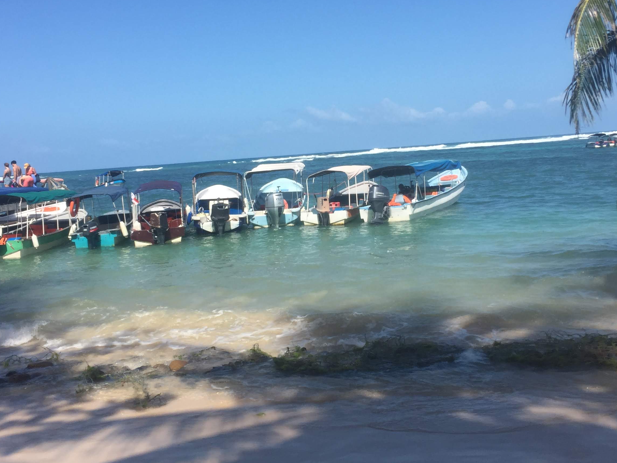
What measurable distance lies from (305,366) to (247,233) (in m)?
18.1

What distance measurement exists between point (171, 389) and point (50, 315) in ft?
21.5

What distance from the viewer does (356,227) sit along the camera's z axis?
25.3 meters

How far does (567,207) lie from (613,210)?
2.65 meters

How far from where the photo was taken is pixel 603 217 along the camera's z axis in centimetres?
2190

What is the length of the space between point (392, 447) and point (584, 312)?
6.72 meters

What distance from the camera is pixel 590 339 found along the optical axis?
855 cm

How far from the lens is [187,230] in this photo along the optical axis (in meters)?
27.0

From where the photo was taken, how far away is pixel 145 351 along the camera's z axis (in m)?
9.97

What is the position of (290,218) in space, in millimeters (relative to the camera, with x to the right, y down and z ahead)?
(-859, -643, 26982)

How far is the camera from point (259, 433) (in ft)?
19.5

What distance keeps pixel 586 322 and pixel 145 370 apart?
7435mm

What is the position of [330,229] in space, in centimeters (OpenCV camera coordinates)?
(96, -9, 2514)

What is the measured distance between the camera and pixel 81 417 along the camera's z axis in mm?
6890

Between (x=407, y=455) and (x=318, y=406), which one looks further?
(x=318, y=406)

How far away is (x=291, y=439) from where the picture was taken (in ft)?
18.8

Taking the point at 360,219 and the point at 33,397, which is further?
the point at 360,219

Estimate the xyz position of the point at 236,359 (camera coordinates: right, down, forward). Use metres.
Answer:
(-1.12, 1.99, 8.99)

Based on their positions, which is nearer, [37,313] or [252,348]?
[252,348]

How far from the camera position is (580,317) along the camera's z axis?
1022 cm

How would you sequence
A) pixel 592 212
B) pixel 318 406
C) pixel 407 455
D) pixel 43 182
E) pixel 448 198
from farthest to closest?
pixel 43 182, pixel 448 198, pixel 592 212, pixel 318 406, pixel 407 455

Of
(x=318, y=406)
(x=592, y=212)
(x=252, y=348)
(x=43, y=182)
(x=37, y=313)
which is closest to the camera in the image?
(x=318, y=406)

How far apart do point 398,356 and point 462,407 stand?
6.83 feet
